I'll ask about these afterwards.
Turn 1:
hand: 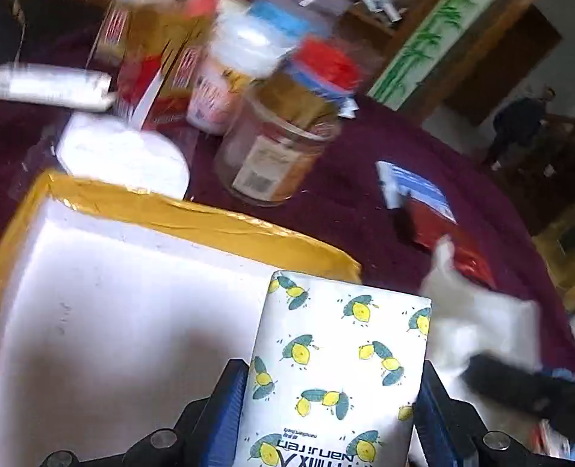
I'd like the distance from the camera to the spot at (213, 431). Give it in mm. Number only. 77
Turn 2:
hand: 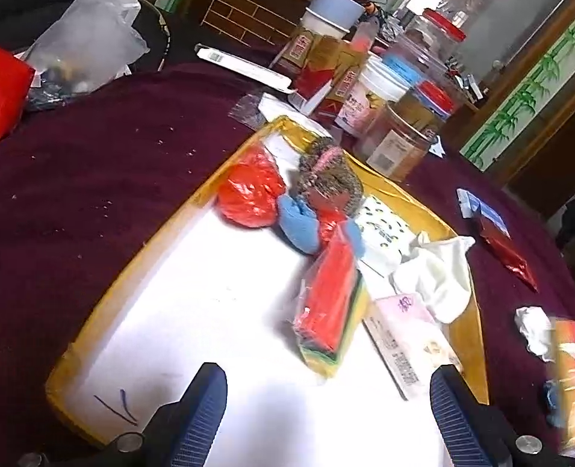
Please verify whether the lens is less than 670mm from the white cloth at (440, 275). yes
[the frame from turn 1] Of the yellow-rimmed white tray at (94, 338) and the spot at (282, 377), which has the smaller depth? spot at (282, 377)
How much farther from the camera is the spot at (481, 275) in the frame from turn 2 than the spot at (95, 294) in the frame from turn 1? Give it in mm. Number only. 241
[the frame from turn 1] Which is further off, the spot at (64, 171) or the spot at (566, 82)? spot at (566, 82)
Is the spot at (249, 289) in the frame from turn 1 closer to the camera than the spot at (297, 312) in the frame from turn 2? no
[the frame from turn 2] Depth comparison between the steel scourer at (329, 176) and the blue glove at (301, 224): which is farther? steel scourer
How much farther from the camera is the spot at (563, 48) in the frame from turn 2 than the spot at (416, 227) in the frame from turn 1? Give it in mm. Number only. 657
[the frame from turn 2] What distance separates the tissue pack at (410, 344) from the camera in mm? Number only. 234
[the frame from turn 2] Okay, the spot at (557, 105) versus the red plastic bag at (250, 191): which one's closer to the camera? red plastic bag at (250, 191)
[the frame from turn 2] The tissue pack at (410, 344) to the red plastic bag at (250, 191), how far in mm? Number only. 152
